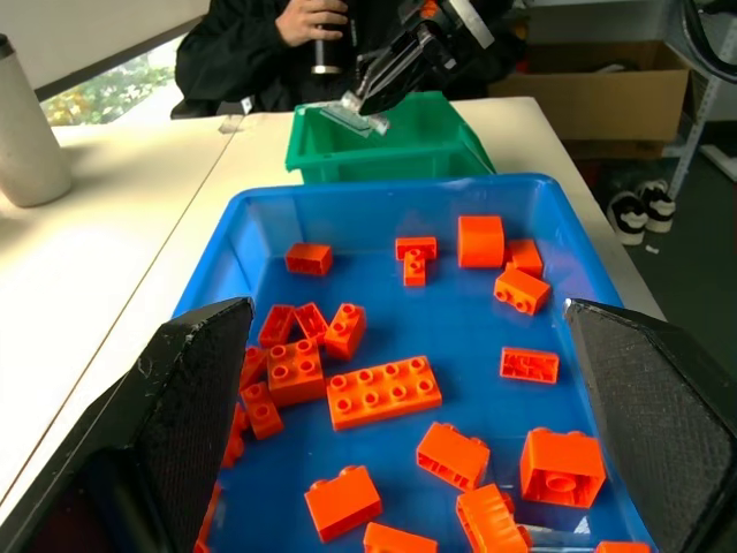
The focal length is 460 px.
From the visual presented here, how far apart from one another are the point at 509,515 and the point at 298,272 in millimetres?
217

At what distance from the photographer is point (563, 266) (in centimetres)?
27.2

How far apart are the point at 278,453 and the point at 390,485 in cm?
6.0

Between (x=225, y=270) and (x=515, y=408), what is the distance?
0.188 meters

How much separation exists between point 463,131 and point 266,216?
19.3cm

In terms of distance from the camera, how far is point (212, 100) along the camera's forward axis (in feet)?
2.782

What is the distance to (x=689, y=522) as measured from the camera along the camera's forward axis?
0.060 metres

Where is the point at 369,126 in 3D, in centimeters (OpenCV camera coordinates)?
(0.1, -13.7, 40.2)

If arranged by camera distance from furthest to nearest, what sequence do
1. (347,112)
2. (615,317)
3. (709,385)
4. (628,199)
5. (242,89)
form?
(628,199) → (242,89) → (347,112) → (615,317) → (709,385)

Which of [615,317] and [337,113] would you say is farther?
[337,113]

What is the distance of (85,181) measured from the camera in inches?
20.54

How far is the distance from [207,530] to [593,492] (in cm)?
17.2

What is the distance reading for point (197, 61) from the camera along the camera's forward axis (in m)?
0.817

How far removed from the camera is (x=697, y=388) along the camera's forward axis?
0.061m

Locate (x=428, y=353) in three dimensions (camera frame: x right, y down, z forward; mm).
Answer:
(36, 43, 271)

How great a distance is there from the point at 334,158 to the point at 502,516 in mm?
245

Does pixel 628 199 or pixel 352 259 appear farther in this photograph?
pixel 628 199

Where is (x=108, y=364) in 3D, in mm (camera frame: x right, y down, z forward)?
(-166, 54, 289)

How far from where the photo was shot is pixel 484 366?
261mm

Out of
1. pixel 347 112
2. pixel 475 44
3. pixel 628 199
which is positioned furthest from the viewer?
pixel 628 199

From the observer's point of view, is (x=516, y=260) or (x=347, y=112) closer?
(x=516, y=260)

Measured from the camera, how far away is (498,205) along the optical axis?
32.9 cm

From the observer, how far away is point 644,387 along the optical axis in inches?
2.78
